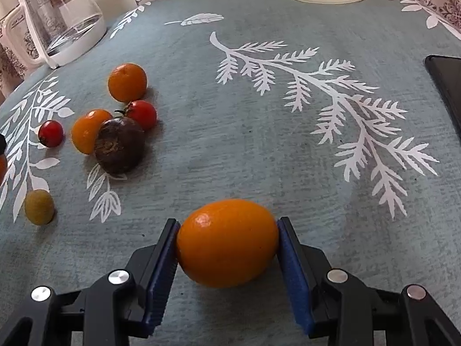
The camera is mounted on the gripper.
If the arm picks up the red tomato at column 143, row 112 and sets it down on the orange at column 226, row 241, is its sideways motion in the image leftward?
no

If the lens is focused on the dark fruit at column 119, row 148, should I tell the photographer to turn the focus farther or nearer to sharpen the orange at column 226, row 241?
nearer

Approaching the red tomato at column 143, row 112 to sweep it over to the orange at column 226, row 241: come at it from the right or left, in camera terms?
left

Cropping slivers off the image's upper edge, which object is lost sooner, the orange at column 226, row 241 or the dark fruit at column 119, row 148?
the dark fruit

